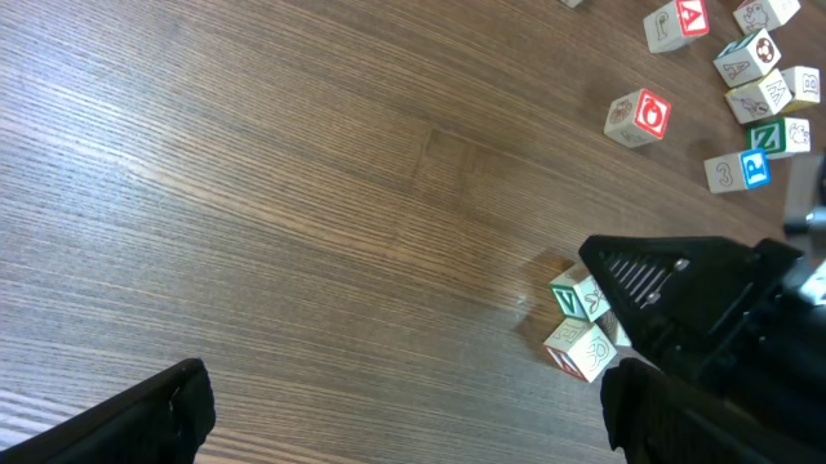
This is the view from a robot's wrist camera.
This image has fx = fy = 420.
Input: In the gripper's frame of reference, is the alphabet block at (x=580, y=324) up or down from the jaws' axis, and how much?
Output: down by 113 mm
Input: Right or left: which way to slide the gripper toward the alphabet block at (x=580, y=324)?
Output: right
